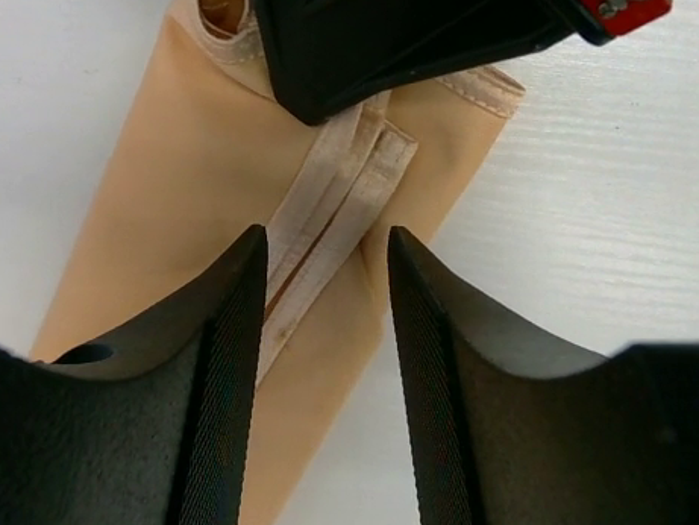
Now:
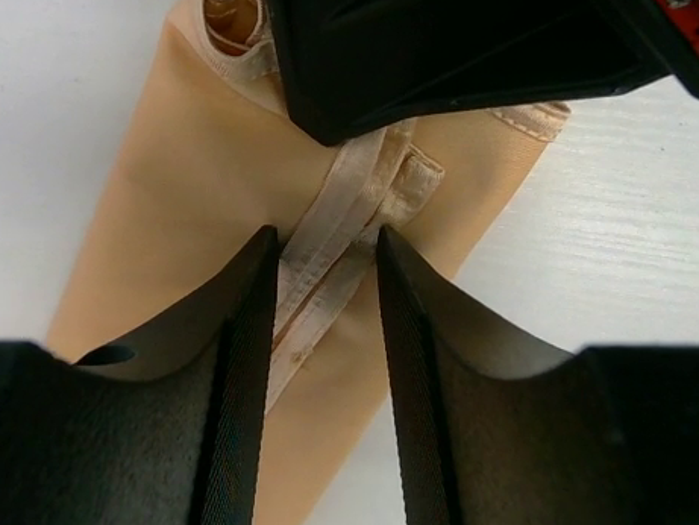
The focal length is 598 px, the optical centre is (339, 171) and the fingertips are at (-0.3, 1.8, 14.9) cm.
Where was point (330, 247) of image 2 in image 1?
[311, 225]
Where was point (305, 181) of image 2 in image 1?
[289, 160]
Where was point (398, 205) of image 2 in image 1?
[374, 179]
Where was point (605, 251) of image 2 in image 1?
[571, 225]
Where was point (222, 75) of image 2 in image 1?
[214, 58]
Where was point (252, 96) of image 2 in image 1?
[242, 79]
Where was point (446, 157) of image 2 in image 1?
[418, 131]
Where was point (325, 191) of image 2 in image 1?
[305, 169]
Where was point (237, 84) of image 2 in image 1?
[228, 66]
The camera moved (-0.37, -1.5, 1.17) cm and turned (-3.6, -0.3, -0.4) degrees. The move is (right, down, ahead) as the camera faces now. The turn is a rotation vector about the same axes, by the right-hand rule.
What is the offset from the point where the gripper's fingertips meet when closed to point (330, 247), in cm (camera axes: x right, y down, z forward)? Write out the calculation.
Same point in image 1: (311, 225)
Lens distortion: small
With the camera's turn undone = (311, 225) rotated by (3.6, 0.3, 0.4) degrees = (314, 187)
Disparity in y = 187 − 247 = -60 px
Pixels from centre = 187 − 171 = 16 px
Depth = (focal length × move down − pixels from centre × move ahead) ÷ disparity = (598 × (-1.5) − 16 × 1.17) ÷ (-60) = (-897 − 18.72) ÷ (-60) = -915.72 ÷ (-60) = 15.3 cm
Right of the camera = (x − centre x) × depth ÷ focal length = (330 − 339) × 15.3 ÷ 598 = -0.2 cm
Down from the camera = (y − centre y) × depth ÷ focal length = (247 − 171) × 15.3 ÷ 598 = 1.9 cm
Offset = (right, down, depth) − fingertips = (-0.2, 1.9, 15.3) − (-0.3, 1.8, 14.9) = (0.1, 0.1, 0.4) cm
Is that point where the fingertips would close? yes
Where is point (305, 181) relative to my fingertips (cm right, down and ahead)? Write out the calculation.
Same point in image 1: (289, 160)
Lens distortion: small
With the camera's turn undone = (289, 160) rotated by (3.6, 0.3, 0.4) degrees = (292, 122)
Disparity in y = 122 − 181 = -59 px
Pixels from centre = 122 − 171 = -49 px
Depth = (focal length × move down − pixels from centre × move ahead) ÷ disparity = (598 × (-1.5) − (-49) × 1.17) ÷ (-59) = (-897 − (-57.33)) ÷ (-59) = -839.67 ÷ (-59) = 14.2 cm
Right of the camera = (x − centre x) × depth ÷ focal length = (305 − 339) × 14.2 ÷ 598 = -0.8 cm
Down from the camera = (y − centre y) × depth ÷ focal length = (181 − 171) × 14.2 ÷ 598 = 0.2 cm
Offset = (right, down, depth) − fingertips = (-0.8, 0.2, 14.2) − (-0.3, 1.8, 14.9) = (-0.5, -1.6, -0.7) cm
Is that point where the fingertips would close? maybe
